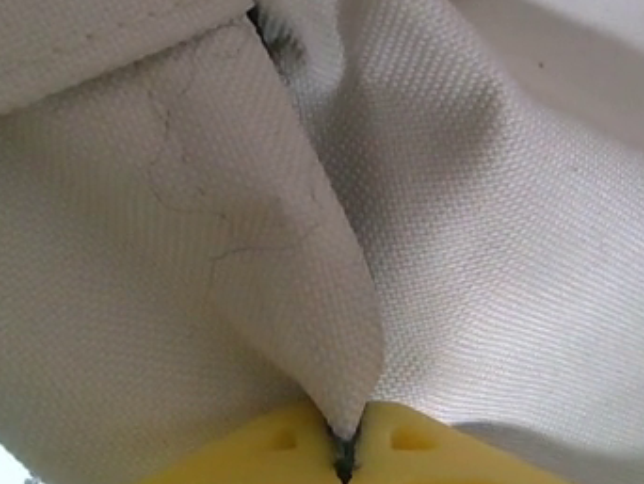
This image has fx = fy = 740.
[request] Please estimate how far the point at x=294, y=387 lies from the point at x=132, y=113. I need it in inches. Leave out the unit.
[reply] 1.4
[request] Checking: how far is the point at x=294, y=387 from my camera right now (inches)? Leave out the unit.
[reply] 3.5
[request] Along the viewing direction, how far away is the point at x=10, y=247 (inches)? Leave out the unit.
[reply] 3.1
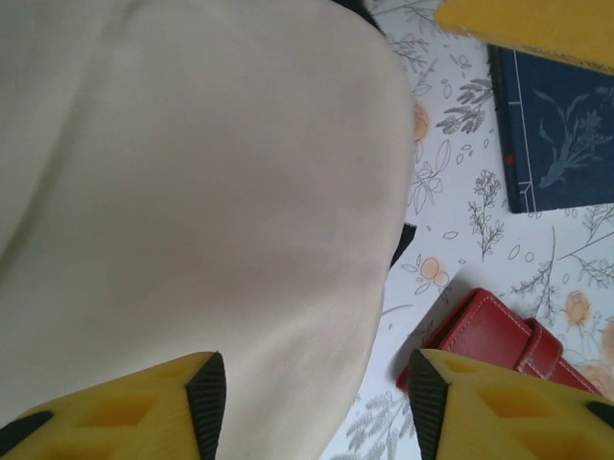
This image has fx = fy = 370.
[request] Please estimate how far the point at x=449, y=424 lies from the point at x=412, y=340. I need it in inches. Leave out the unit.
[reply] 6.1
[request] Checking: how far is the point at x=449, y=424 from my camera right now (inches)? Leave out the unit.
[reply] 2.7
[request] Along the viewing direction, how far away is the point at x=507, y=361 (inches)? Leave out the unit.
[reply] 8.2
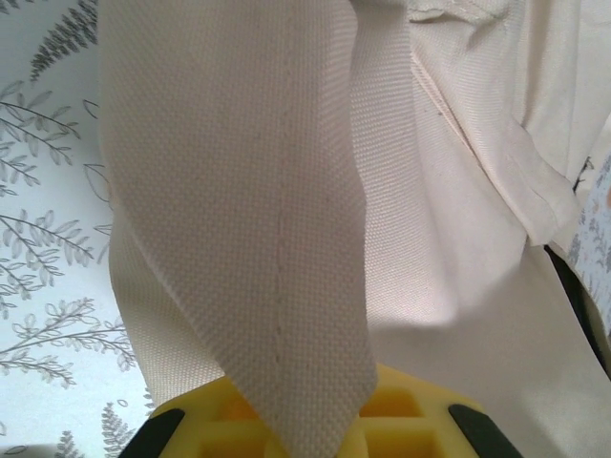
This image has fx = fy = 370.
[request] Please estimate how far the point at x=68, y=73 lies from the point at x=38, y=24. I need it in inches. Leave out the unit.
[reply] 0.6
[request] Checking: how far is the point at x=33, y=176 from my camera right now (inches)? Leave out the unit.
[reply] 5.2
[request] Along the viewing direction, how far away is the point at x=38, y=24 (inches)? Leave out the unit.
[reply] 5.0
